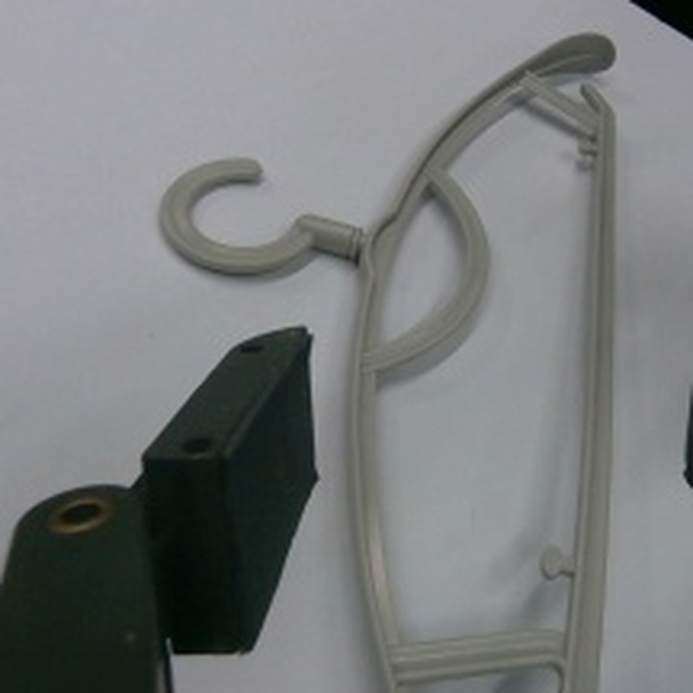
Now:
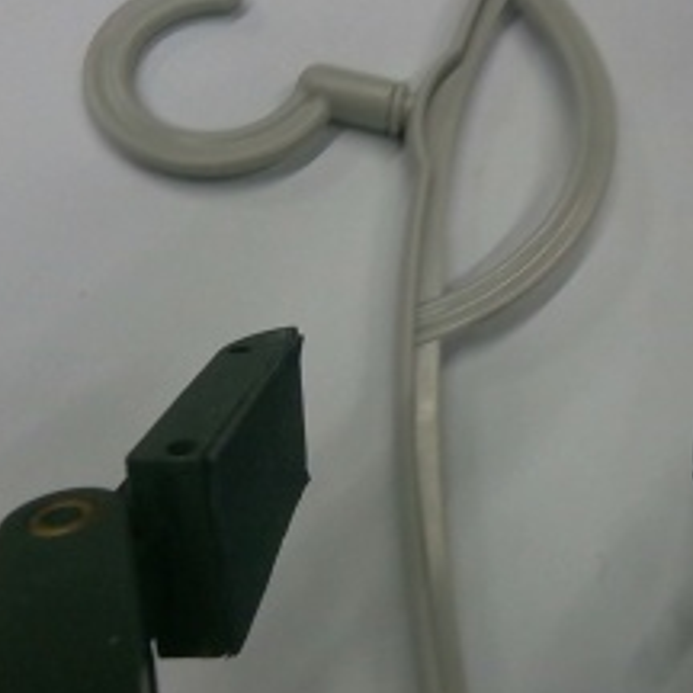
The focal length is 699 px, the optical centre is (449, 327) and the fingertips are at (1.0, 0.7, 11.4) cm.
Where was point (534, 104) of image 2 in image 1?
[440, 249]
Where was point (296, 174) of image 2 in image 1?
[289, 277]
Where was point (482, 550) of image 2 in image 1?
[398, 503]
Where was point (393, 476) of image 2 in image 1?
[343, 461]
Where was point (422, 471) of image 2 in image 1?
[365, 456]
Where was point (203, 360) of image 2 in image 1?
[215, 362]
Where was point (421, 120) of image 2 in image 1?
[370, 249]
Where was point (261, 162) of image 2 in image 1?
[268, 266]
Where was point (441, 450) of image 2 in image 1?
[375, 444]
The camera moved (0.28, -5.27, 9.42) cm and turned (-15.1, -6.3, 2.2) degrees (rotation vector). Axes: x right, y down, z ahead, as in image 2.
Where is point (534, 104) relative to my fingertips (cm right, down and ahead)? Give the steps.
Match in image 1: (440, 249)
Lens distortion: small
Corrected for the turn = (440, 249) rotated by (15.1, 6.3, -2.2) degrees = (513, 50)
Parallax in y = 50 - 104 = -54 px
Pixels from centre = 50 - 327 = -277 px
Depth = (focal length * move down - pixels from centre * move ahead) / parallax = (699 * (-5.27) - (-277) * 9.42) / (-54) = (-3683.73 - (-2609.34)) / (-54) = -1074.39 / (-54) = 19.9 cm
Right of the camera = (x - centre x) * depth / focal length = (534 - 449) * 19.9 / 699 = 2.4 cm
Down from the camera = (y - centre y) * depth / focal length = (104 - 327) * 19.9 / 699 = -6.3 cm
Offset = (right, down, depth) - fingertips = (2.4, -6.3, 19.9) - (1.0, 0.7, 11.4) = (1.4, -7.0, 8.5) cm
Between the fingers? no
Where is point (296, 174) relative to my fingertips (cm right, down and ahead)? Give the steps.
Match in image 1: (289, 277)
Lens distortion: small
Corrected for the turn = (289, 277) rotated by (15.1, 6.3, -2.2) degrees = (357, 92)
Parallax in y = 92 - 174 = -82 px
Pixels from centre = 92 - 327 = -235 px
Depth = (focal length * move down - pixels from centre * move ahead) / parallax = (699 * (-5.27) - (-235) * 9.42) / (-82) = (-3683.73 - (-2213.7)) / (-82) = -1470.03 / (-82) = 17.9 cm
Right of the camera = (x - centre x) * depth / focal length = (296 - 449) * 17.9 / 699 = -3.9 cm
Down from the camera = (y - centre y) * depth / focal length = (174 - 327) * 17.9 / 699 = -3.9 cm
Offset = (right, down, depth) - fingertips = (-3.9, -3.9, 17.9) - (1.0, 0.7, 11.4) = (-4.9, -4.6, 6.5) cm
Between the fingers? no
